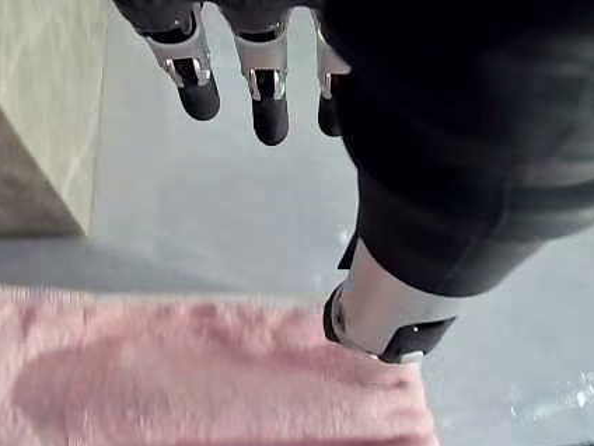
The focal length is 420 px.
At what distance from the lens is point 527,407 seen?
36.5 centimetres

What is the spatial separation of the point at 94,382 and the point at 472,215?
267mm

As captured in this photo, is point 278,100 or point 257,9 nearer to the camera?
point 257,9

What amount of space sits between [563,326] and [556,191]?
41.0 cm

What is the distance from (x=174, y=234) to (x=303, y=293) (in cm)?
12.2

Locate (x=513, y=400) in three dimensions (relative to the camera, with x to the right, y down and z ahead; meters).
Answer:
(0.186, 0.151, 0.365)

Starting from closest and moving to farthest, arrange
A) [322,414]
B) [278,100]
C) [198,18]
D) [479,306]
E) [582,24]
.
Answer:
[582,24]
[198,18]
[278,100]
[322,414]
[479,306]

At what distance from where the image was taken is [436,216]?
74 mm

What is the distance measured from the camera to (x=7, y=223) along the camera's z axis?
33.1cm

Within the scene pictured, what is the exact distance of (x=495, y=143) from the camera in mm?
61

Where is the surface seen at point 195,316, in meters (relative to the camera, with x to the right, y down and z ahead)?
(-0.066, 0.061, 0.289)

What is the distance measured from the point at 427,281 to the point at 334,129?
4.01 inches

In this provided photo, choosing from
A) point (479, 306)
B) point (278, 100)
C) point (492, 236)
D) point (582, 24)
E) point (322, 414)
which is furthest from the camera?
point (479, 306)

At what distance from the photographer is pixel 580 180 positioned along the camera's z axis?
0.218 feet

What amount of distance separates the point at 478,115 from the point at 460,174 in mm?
13

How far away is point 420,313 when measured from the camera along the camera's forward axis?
0.117m

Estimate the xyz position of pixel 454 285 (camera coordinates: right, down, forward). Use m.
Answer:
(0.036, 0.014, 0.097)

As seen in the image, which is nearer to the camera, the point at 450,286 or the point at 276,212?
the point at 450,286

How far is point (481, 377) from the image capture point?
0.367 metres

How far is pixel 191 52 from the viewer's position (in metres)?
0.150

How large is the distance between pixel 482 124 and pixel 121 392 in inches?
10.76

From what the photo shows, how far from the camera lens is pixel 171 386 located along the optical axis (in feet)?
0.899

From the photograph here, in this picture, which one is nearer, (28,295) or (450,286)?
(450,286)
